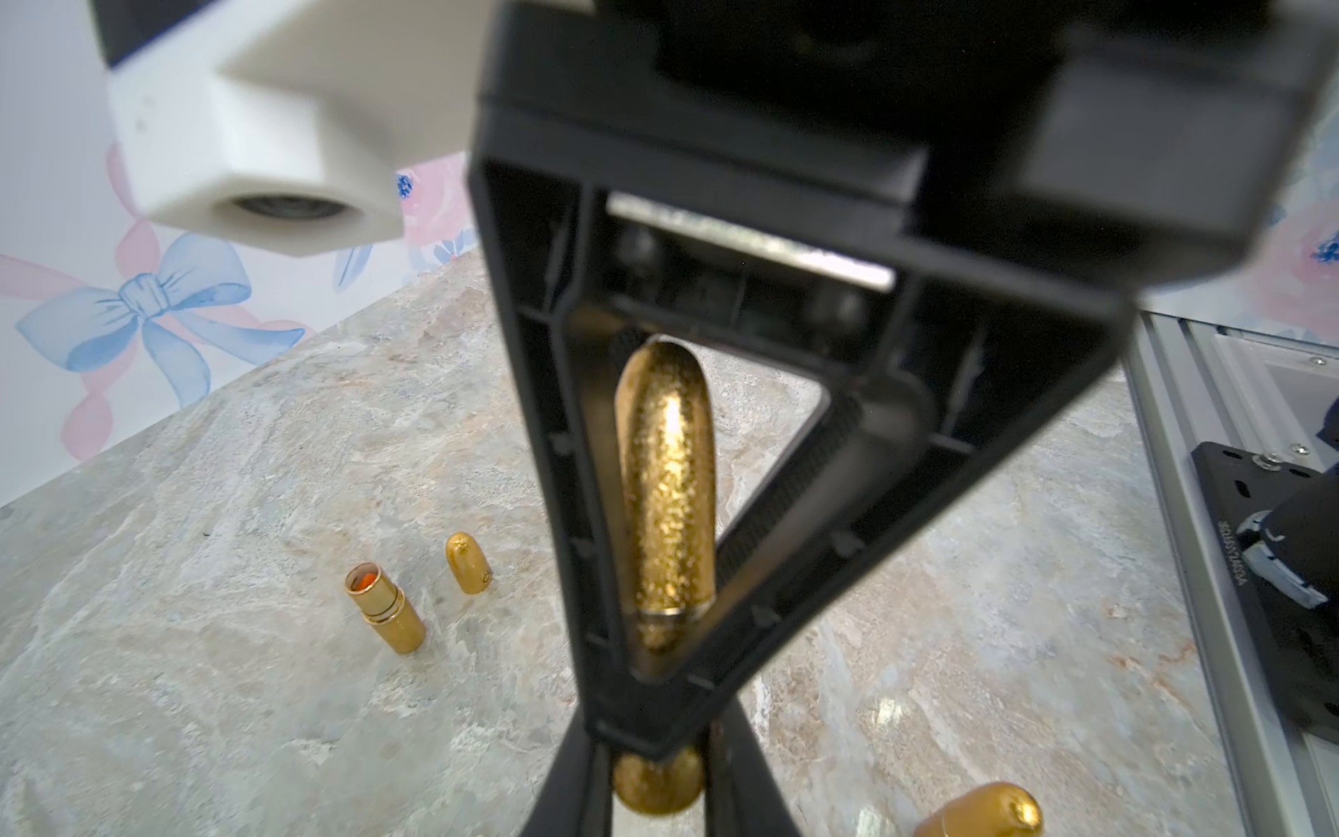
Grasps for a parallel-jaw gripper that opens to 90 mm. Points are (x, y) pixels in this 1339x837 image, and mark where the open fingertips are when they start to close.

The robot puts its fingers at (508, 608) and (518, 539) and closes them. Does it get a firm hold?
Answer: No

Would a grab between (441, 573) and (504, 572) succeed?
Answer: Yes

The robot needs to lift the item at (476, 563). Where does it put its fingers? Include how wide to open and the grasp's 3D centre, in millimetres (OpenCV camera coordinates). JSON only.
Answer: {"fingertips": [[432, 567], [515, 571]], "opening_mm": 50, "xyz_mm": [-112, 82, 282]}

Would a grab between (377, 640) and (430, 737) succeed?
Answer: No

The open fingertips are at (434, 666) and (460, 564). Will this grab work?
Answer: No

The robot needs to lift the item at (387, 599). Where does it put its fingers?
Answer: [[351, 645], [424, 583]]

